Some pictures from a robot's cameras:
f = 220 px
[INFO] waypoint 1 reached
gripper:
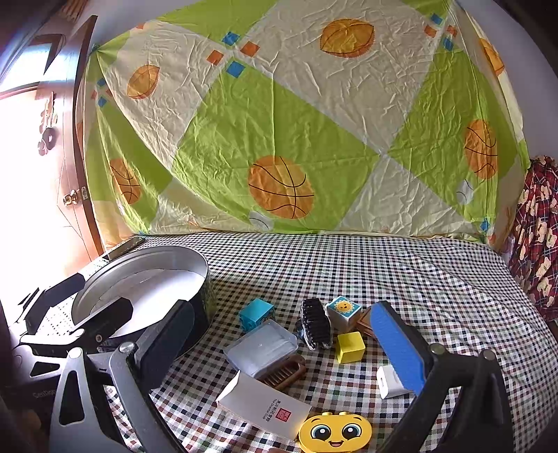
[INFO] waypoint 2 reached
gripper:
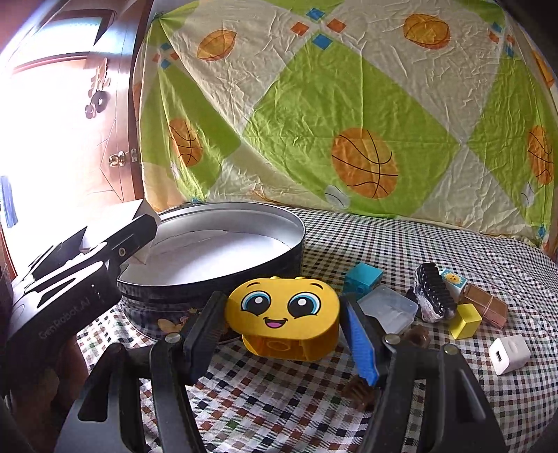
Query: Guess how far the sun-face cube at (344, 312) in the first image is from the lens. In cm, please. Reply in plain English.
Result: Estimated at 25.8 centimetres.
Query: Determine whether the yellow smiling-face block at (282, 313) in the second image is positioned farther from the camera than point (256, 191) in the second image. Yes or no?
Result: no
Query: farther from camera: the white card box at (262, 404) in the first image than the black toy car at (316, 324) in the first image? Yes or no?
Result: no
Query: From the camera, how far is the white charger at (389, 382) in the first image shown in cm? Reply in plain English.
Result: I'd say 16.3 centimetres.
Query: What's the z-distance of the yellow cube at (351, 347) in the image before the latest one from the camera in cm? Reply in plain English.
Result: The depth is 21.3 centimetres.
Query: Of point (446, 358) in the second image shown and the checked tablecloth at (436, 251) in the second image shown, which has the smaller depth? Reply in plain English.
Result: Closer: point (446, 358) in the second image shown
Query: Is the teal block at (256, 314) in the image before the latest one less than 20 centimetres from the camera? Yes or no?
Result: no
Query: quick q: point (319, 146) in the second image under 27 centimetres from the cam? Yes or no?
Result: no
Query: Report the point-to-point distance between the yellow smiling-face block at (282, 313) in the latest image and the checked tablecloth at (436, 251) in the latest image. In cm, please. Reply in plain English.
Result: Approximately 35.6 centimetres.
